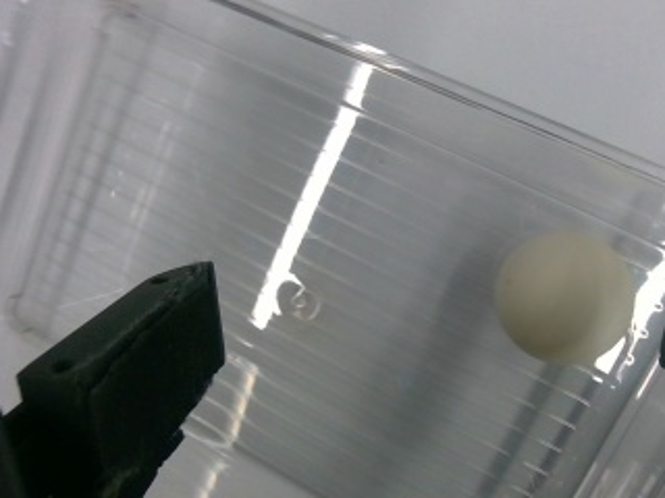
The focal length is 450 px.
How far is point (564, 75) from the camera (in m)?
0.154
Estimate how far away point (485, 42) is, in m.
0.158
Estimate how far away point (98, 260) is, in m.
0.194
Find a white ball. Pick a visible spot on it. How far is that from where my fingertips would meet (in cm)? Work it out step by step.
Where the fingertips would meet: pixel (442, 275), depth ≈ 11.2 cm
White ball: pixel (568, 262), depth ≈ 14.1 cm
Ahead = object depth - fingertip depth = 14.1 - 11.2 = 2.9 cm
Right of the fingertips ≈ 4.3 cm
Down from the fingertips ≈ -0.2 cm
Straight-line distance = √(ahead² + right² + down²) = √(2.9² + 4.3² + (-0.2)²) = 5.2 cm
